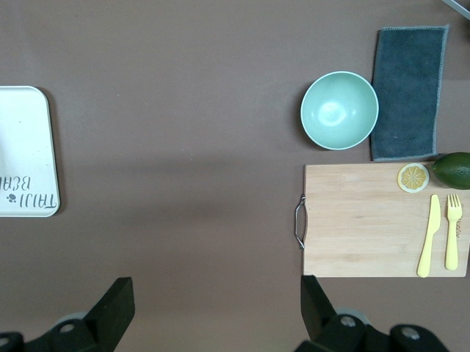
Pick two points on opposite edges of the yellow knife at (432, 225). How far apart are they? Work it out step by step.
Actual span ≈ 16.6 cm
Endpoints: (423, 276), (438, 197)
Span in the image = √((438 − 423)² + (276 − 197)²) = 80 px
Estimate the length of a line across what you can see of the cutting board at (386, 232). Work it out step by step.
Actual span ≈ 23.2 cm
Endpoints: (386, 163), (386, 276)
Span in the image = 276 − 163 = 113 px
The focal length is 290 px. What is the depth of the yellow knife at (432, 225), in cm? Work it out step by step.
Depth = focal length × actual span / span in the image = 290 × 16.6 / 80 = 60.2 cm
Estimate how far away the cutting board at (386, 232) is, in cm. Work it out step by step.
Depth = focal length × actual span / span in the image = 290 × 23.2 / 113 = 59.5 cm
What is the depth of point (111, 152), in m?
0.57
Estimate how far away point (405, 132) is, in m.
0.54
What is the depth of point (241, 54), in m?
0.53
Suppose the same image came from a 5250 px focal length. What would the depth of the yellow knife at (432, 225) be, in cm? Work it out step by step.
Depth = focal length × actual span / span in the image = 5250 × 16.6 / 80 = 1089.4 cm
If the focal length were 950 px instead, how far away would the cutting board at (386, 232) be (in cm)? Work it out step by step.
Depth = focal length × actual span / span in the image = 950 × 23.2 / 113 = 195.0 cm
